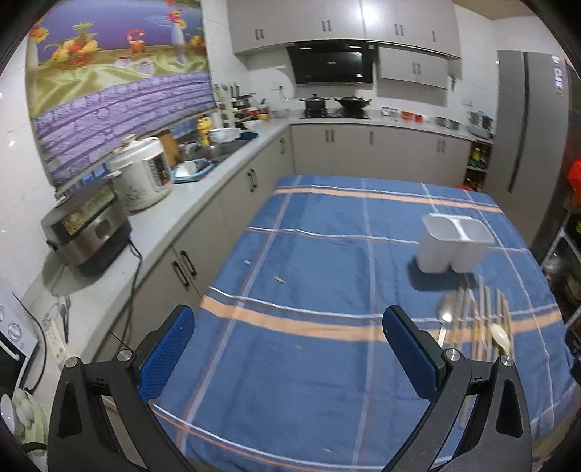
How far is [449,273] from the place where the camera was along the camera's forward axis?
0.370 metres

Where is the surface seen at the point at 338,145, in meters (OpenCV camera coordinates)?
(0.507, -0.988, 2.096)

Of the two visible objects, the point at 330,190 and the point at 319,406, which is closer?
the point at 319,406

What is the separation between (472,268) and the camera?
34.8cm

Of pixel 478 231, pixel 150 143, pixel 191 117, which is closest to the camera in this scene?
pixel 478 231

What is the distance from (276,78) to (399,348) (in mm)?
2933

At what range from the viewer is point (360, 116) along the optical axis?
2025 mm

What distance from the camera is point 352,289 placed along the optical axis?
0.381 meters

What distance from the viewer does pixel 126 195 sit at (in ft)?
2.396

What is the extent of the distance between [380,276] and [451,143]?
2290 millimetres

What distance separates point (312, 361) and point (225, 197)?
0.892 m

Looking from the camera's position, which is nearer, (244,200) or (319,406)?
(319,406)

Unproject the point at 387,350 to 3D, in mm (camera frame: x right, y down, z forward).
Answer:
(147, 162, 283)

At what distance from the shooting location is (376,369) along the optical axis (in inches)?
10.36

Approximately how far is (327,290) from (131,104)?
1.361m

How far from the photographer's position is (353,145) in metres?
2.054

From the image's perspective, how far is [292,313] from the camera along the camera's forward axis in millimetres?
355

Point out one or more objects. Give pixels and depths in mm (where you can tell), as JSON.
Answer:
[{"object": "dark cooker", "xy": [87, 232]}, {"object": "blue checked tablecloth", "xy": [327, 261], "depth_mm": 439}, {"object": "white rice cooker", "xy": [143, 174], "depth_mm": 715}, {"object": "grey counter", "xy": [203, 203], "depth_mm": 838}]
